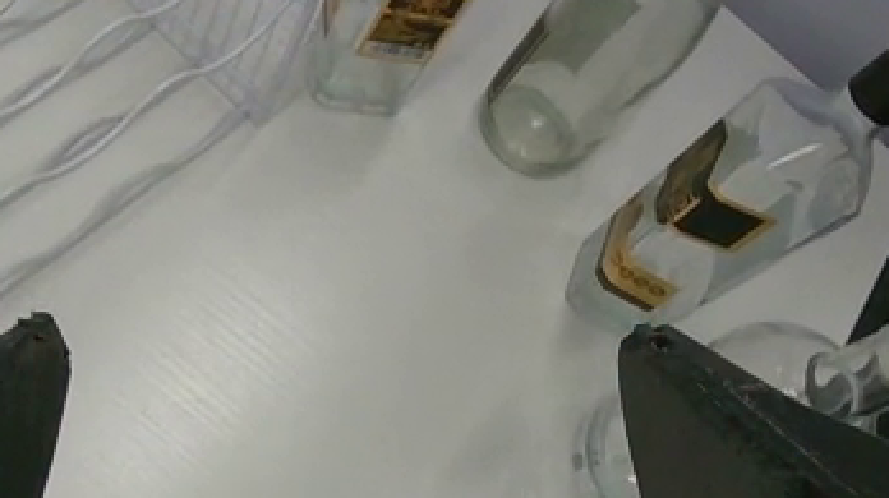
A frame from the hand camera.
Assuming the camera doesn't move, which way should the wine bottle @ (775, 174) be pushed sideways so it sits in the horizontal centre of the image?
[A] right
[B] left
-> [B]
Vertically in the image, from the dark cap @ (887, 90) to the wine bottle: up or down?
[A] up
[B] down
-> [B]
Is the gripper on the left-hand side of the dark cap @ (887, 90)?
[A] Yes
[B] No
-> [A]
